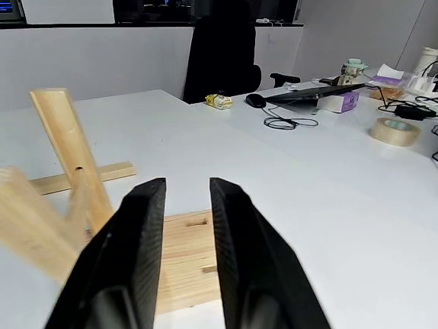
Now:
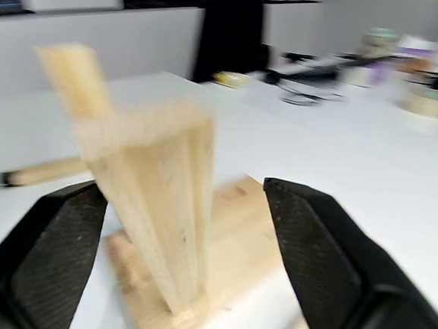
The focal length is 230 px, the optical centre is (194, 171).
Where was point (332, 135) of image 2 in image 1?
[305, 160]
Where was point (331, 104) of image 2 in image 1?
[308, 130]
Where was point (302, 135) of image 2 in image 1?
[279, 159]
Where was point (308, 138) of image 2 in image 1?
[284, 162]
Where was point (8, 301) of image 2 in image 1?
on the gripper
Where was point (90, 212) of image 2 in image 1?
on the gripper
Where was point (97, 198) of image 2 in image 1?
on the gripper
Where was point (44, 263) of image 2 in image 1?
on the gripper
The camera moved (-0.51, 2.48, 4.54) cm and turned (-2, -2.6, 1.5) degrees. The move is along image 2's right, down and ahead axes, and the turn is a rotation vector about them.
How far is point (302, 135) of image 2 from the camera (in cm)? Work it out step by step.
In image 1: (279, 159)
Lens distortion: small
With the camera's turn undone = (279, 159) rotated by (2, 2.6, -1.5) degrees = (291, 148)
Disparity in y = 148 - 135 = 13 px
Pixels from centre = 148 - 171 = -23 px
Depth = (focal length · move down - pixels from centre · move ahead) / disparity = (230 · 2.48 - (-23) · 4.54) / 13 = (570.4 - (-104.42)) / 13 = 674.82 / 13 = 51.9 cm
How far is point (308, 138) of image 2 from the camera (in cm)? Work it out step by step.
In image 1: (284, 162)
Lens distortion: small
With the camera's turn undone = (284, 162) rotated by (2, 2.6, -1.5) degrees = (296, 151)
Disparity in y = 151 - 138 = 13 px
Pixels from centre = 151 - 171 = -20 px
Depth = (focal length · move down - pixels from centre · move ahead) / disparity = (230 · 2.48 - (-20) · 4.54) / 13 = (570.4 - (-90.8)) / 13 = 661.2 / 13 = 50.9 cm
